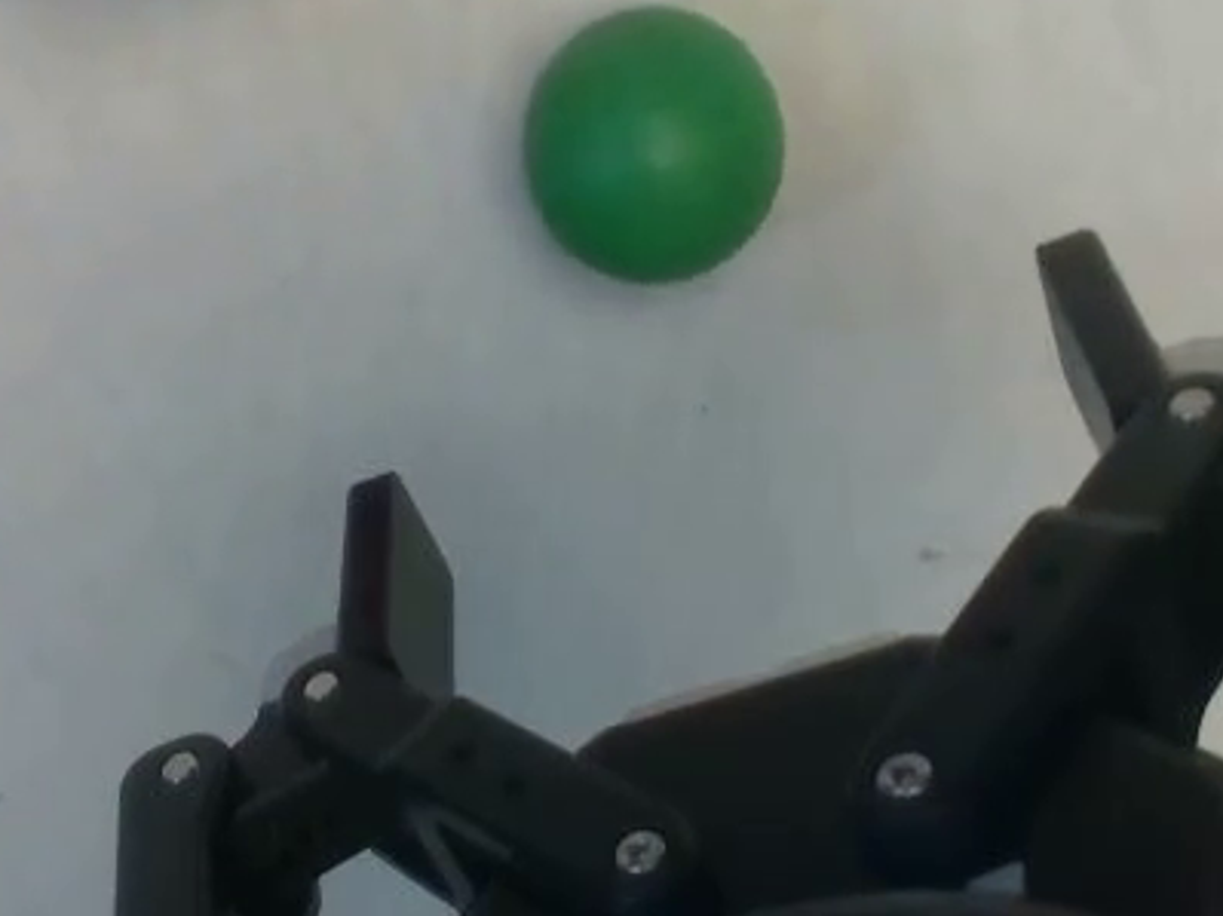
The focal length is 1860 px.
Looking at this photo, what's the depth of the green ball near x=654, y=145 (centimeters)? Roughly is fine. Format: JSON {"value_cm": 30}
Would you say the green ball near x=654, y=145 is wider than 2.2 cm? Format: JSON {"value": true}
